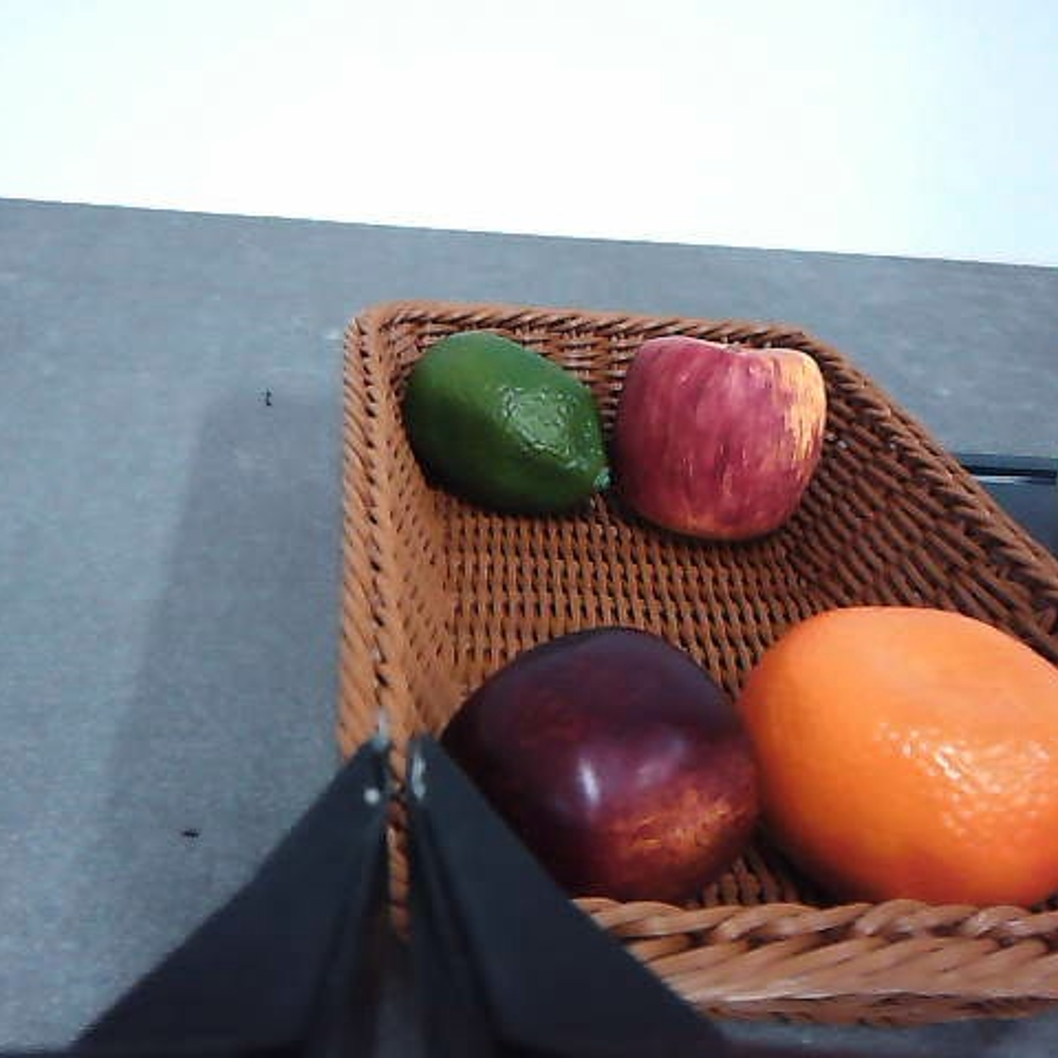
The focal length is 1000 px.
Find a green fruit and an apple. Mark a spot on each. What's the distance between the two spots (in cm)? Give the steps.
Green fruit: at (499, 419), depth: about 34.9 cm
Apple: at (719, 424), depth: about 33.0 cm
Offset in the image plane: about 7.1 cm
Depth offset = 34.9 - 33.0 = 1.9 cm
Total distance = sqrt(offset in the image plane^2 + depth offset^2) = sqrt(7.1^2 + 1.9^2) = 7.3 cm
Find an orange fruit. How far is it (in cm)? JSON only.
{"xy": [920, 739], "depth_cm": 20.8}
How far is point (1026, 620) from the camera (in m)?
0.272
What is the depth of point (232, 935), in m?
0.082
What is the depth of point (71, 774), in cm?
27.1
